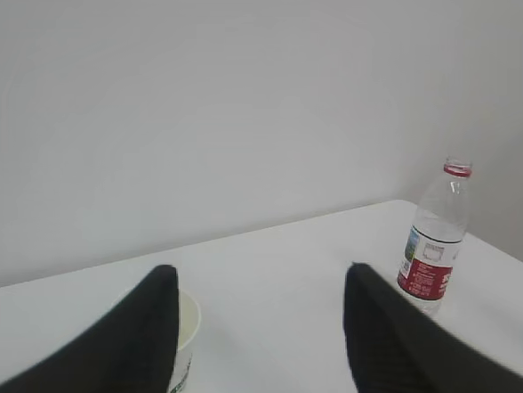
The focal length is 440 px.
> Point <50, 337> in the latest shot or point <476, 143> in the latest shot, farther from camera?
point <476, 143> in the latest shot
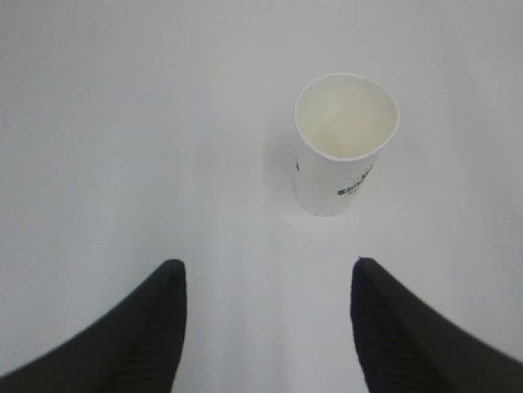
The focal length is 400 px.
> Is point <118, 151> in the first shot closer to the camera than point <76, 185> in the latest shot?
no
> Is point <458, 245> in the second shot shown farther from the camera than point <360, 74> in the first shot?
no
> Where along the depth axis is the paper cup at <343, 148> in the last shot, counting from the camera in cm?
39 cm
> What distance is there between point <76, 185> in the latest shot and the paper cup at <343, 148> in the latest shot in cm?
27 cm
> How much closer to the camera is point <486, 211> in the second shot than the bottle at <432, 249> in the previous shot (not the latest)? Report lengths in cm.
15 cm
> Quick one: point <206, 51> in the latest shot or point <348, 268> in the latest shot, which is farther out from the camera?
point <206, 51> in the latest shot
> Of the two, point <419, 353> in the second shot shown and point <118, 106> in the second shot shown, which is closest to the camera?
point <419, 353> in the second shot shown
